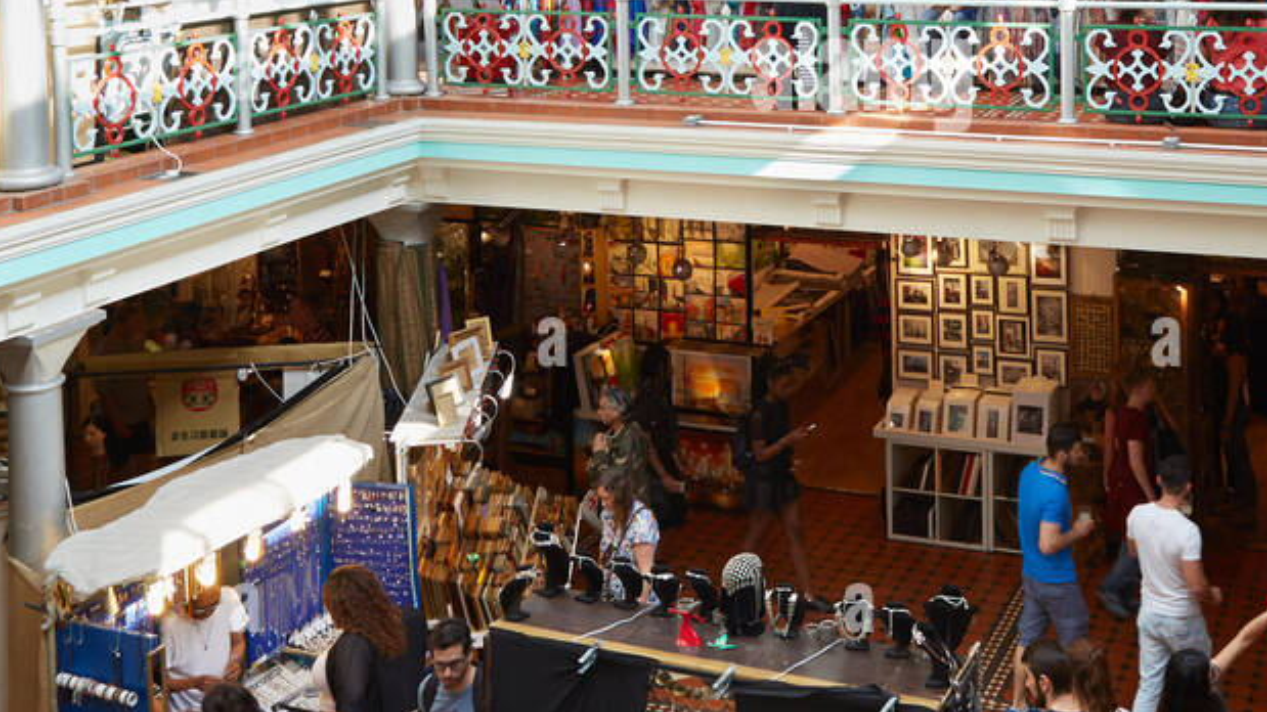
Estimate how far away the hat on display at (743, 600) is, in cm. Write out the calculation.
Endpoints: (740, 551), (747, 637)
Real span ~ 32.3 cm
Span in pixels = sqrt((747 - 740)**2 + (637 - 551)**2) = 86 px
Focal length ~ 1760 px
Depth = focal length * real span / span in pixels = 1760 * 32.3 / 86 = 661.0 cm
